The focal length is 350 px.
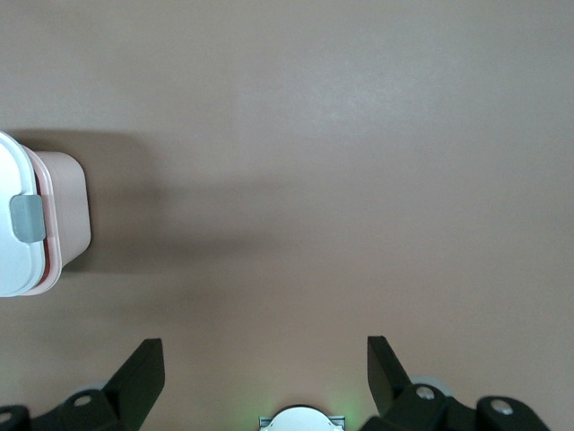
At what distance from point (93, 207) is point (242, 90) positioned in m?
0.355

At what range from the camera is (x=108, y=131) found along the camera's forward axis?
61.8 cm

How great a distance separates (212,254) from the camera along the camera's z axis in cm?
66.7

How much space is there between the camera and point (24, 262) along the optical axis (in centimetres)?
50.4

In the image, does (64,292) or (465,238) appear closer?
(465,238)

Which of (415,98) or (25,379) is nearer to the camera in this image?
(415,98)

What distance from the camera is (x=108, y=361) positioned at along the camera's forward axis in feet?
2.391

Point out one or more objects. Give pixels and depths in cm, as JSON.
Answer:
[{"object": "pink tub", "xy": [62, 211], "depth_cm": 53.7}]

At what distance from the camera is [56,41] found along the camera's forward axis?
58.6cm

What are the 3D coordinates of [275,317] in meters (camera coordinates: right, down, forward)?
(-0.027, 0.200, 0.695)

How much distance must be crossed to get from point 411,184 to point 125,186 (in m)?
0.524

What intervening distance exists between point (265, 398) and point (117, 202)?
50.6cm

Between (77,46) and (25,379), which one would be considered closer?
(77,46)

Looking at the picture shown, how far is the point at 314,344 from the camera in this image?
0.708m

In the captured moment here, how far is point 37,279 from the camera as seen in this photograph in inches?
20.09

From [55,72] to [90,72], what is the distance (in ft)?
0.203

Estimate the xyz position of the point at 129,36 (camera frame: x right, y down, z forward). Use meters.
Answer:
(-0.270, -0.305, 0.580)

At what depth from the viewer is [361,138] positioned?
609 mm
